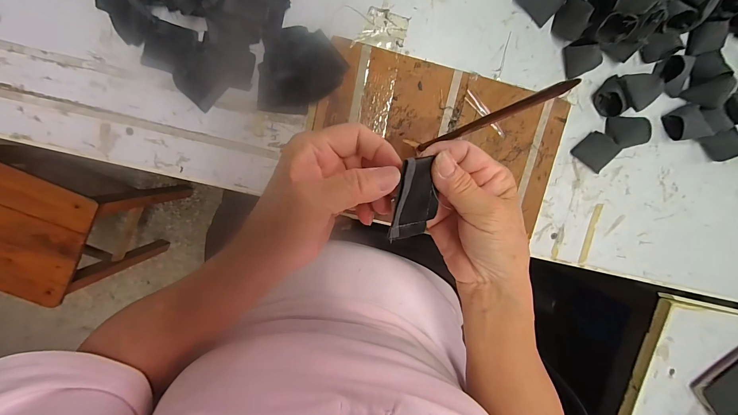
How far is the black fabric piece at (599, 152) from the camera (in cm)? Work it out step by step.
Opposite edges: (610, 137), (583, 164)
True size ≈ 4.4 cm
Size in pixels = √((610 - 583)² + (164 - 137)²) = 38 px
Focal length ≈ 310 px
Depth = focal length × true size / size in pixels = 310 × 4.4 / 38 = 35.9 cm
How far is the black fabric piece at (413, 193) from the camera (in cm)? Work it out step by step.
Opposite edges: (424, 156), (410, 237)
True size ≈ 5.4 cm
Size in pixels = √((424 - 410)² + (237 - 156)²) = 82 px
Depth = focal length × true size / size in pixels = 310 × 5.4 / 82 = 20.4 cm
